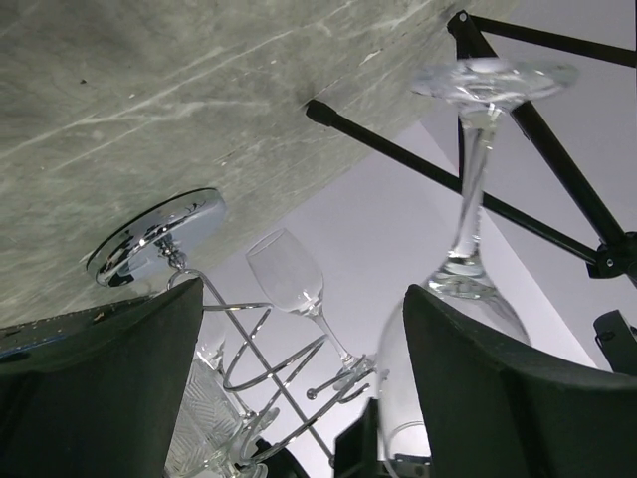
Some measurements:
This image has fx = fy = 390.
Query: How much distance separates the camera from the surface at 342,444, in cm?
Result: 23.3 cm
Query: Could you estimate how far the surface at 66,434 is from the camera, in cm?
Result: 6.8 cm
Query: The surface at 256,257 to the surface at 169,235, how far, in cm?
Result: 13.3 cm
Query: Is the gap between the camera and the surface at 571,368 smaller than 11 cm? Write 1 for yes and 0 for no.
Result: 1
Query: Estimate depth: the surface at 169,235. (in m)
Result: 0.362 m
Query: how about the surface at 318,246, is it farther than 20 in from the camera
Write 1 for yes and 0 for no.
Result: 1
